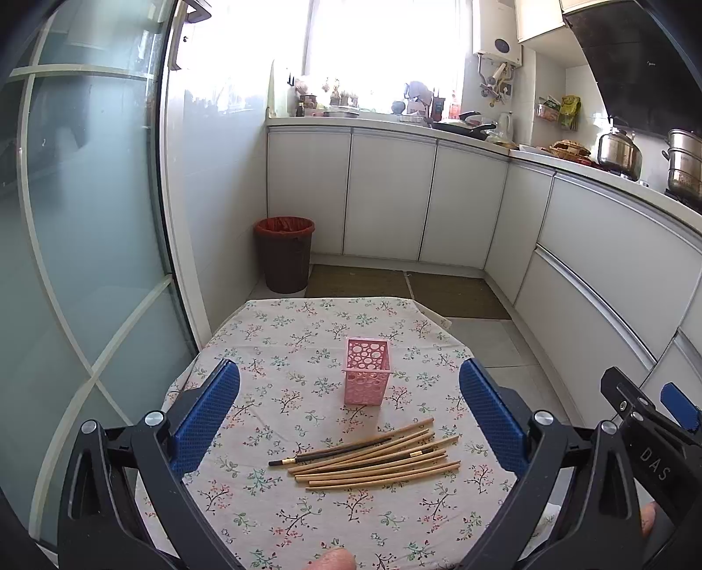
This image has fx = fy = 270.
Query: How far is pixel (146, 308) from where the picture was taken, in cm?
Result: around 36 cm
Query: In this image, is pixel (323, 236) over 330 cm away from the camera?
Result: no
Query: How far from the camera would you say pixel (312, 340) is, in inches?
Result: around 23 in
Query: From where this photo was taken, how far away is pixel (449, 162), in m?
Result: around 1.14 m
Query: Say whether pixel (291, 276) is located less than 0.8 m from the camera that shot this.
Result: no
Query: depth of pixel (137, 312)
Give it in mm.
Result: around 337 mm
